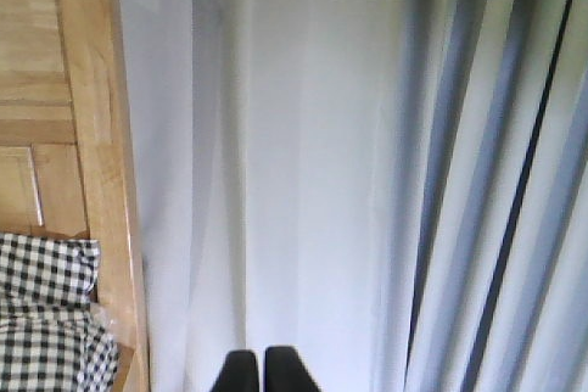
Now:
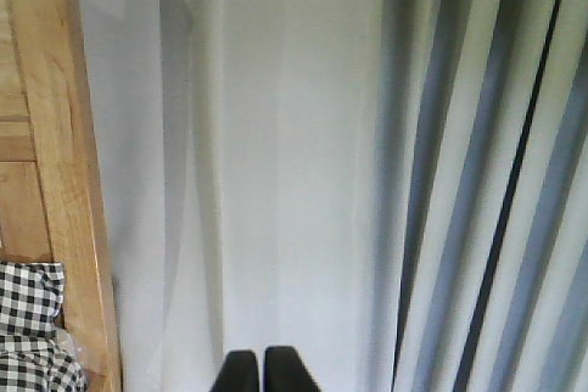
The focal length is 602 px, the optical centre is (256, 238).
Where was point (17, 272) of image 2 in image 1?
[56, 247]
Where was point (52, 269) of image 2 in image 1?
[89, 246]
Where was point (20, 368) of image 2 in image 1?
[59, 333]
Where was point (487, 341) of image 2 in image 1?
[499, 328]
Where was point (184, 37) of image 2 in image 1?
[214, 30]
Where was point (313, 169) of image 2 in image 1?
[334, 157]
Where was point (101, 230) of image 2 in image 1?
[134, 211]
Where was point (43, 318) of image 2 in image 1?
[79, 291]
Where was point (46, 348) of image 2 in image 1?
[82, 318]
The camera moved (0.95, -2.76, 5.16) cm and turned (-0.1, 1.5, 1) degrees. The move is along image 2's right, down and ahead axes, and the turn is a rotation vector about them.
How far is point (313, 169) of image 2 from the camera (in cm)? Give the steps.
Match in image 1: (334, 157)
Lens distortion: small
Without the rotation = (334, 157) rotated by (0.1, -1.5, -1) degrees = (317, 155)
Shift in y = 155 − 169 = -14 px
Pixels from centre = 155 − 238 = -83 px
Depth = (focal length × move down − pixels from centre × move ahead) ÷ shift = (602 × (-2.76) − (-83) × 5.16) ÷ (-14) = (-1661.52 − (-428.28)) ÷ (-14) = -1233.24 ÷ (-14) = 88.1 cm
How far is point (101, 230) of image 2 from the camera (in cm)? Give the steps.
Match in image 1: (134, 211)
Lens distortion: small
Without the rotation = (134, 211) rotated by (0.1, -1.5, -1) degrees = (117, 212)
Shift in y = 212 − 230 = -18 px
Pixels from centre = 212 − 238 = -26 px
Depth = (focal length × move down − pixels from centre × move ahead) ÷ shift = (602 × (-2.76) − (-26) × 5.16) ÷ (-18) = (-1661.52 − (-134.16)) ÷ (-18) = -1527.36 ÷ (-18) = 84.9 cm
